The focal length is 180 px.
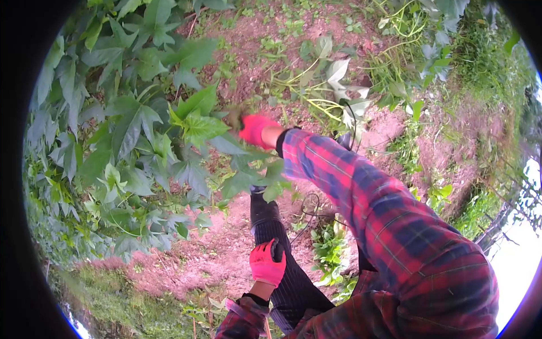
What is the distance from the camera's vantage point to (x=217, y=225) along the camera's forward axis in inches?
38.70

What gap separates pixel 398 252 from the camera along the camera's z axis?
12.9 cm

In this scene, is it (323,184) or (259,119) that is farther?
(259,119)

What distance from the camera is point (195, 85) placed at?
0.797 feet

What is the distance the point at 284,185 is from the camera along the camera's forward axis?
53.5 cm

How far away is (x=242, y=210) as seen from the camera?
0.943 m

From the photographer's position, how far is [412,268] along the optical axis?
106 millimetres

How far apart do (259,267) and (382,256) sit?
0.338 meters

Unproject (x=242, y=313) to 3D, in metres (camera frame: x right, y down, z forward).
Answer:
(-0.072, 0.311, 0.281)

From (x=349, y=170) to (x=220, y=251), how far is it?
106.4 centimetres

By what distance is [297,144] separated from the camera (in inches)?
12.44

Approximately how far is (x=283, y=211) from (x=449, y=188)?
1.065 m

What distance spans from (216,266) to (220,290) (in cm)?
25.2

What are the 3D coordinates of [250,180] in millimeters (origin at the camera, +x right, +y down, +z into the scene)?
(-54, 30, 468)

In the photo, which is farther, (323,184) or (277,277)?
(277,277)

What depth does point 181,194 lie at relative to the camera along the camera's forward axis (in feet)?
2.110

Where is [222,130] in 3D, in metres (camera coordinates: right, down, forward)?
(-0.079, -0.062, 0.270)

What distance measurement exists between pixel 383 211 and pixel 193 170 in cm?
38.3

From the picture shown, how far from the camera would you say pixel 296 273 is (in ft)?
1.431

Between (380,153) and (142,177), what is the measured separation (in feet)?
3.494
